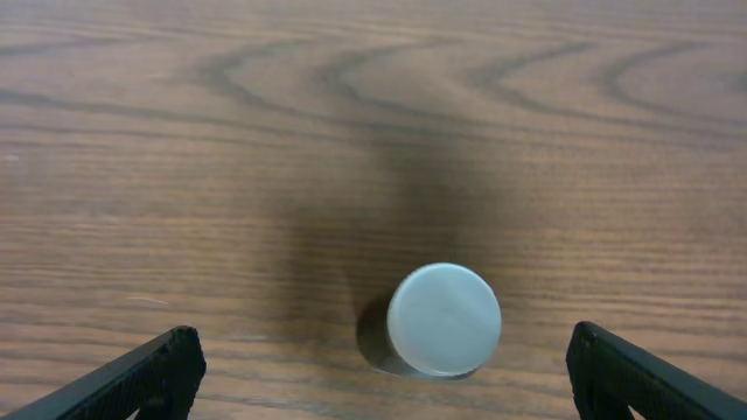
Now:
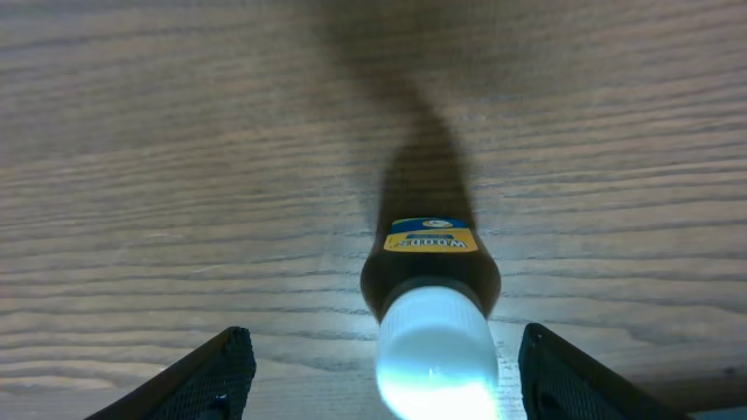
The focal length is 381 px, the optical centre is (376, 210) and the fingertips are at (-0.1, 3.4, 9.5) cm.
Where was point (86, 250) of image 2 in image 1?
[56, 304]
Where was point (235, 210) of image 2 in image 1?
[231, 284]
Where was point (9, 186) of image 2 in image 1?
[18, 231]
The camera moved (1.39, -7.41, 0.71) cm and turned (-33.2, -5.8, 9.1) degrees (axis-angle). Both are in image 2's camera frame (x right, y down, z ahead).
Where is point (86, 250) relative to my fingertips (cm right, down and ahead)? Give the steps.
In image 1: (56, 304)
Lens distortion: small
With the camera's turn undone = (56, 304) rotated by (33.2, 5.8, -9.1) degrees = (119, 123)
Disparity in y = 123 - 250 = -127 px
Pixels from centre = 123 - 210 = -87 px
Depth = (focal length * move down - pixels from centre * move ahead) / disparity = (381 * (-7.41) - (-87) * 0.71) / (-127) = (-2823.21 - (-61.77)) / (-127) = -2761.44 / (-127) = 21.7 cm
Right of the camera ~ -16.7 cm
Down from the camera ~ 2.3 cm
Offset = (right, down, depth) - fingertips = (-16.7, 2.3, 21.7) - (-0.1, 3.4, 9.5) = (-16.6, -1.1, 12.2) cm
Would closing now pinch that exact spot? no
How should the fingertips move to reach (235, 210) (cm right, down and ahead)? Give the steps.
In image 1: (231, 284)
Lens distortion: small
With the camera's turn undone = (231, 284) rotated by (33.2, 5.8, -9.1) degrees = (265, 77)
Disparity in y = 77 - 210 = -133 px
Pixels from centre = 77 - 210 = -133 px
Depth = (focal length * move down - pixels from centre * move ahead) / disparity = (381 * (-7.41) - (-133) * 0.71) / (-133) = (-2823.21 - (-94.43)) / (-133) = -2728.78 / (-133) = 20.5 cm
Right of the camera = (x - centre x) * depth / focal length = (235 - 376) * 20.5 / 381 = -7.6 cm
Down from the camera = (y - centre y) * depth / focal length = (210 - 210) * 20.5 / 381 = 0.0 cm
Offset = (right, down, depth) - fingertips = (-7.6, 0.0, 20.5) - (-0.1, 3.4, 9.5) = (-7.5, -3.4, 11.0) cm
Would closing now pinch that exact spot? no
